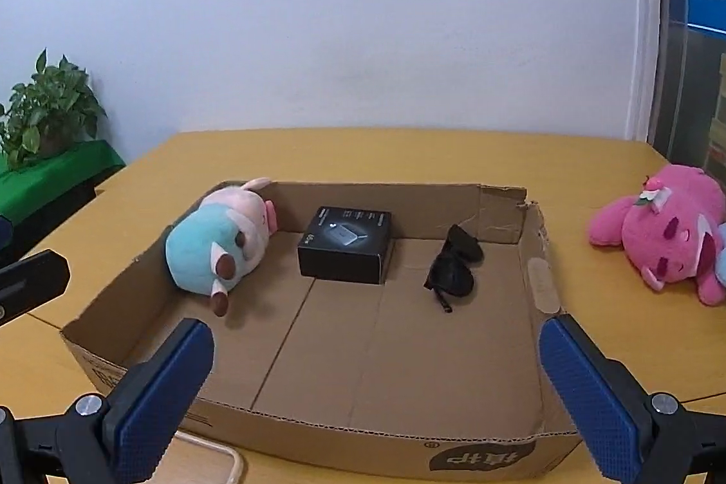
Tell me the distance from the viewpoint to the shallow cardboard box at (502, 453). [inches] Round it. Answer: 8 in.
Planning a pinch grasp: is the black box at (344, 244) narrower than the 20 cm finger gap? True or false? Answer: True.
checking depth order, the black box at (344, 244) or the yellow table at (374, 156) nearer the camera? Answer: The black box.
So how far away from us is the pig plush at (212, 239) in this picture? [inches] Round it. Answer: 16 in.
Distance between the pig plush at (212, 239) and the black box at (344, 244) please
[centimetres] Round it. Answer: 15 cm.
